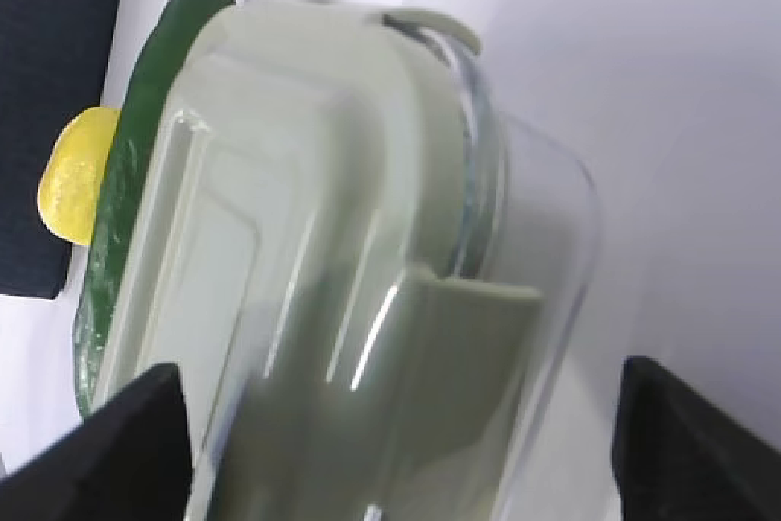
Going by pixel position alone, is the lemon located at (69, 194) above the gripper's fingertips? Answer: Yes.
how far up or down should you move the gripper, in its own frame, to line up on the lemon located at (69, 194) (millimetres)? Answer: Down by 36 mm.
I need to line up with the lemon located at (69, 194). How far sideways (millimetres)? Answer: Left by 136 mm.
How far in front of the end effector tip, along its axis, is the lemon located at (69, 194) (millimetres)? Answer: About 206 mm.
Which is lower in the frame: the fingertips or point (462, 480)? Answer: Point (462, 480).
